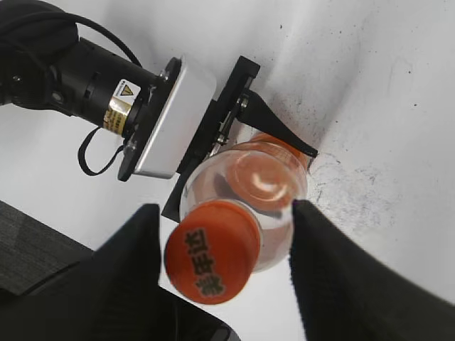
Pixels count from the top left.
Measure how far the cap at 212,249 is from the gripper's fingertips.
About 0.024 m
